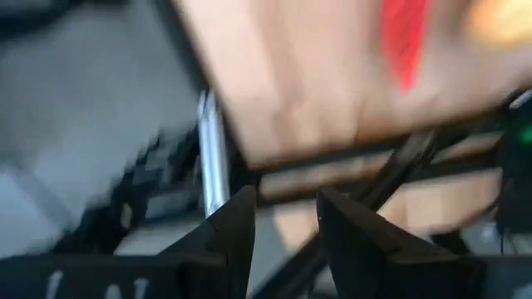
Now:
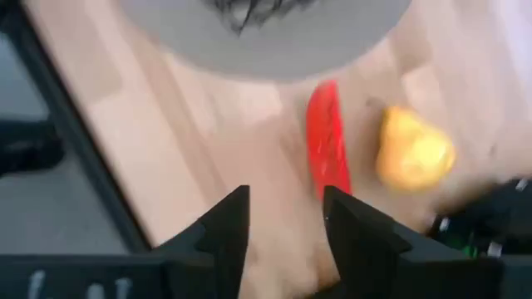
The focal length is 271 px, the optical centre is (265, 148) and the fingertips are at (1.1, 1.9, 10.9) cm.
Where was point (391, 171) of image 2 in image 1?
[479, 25]
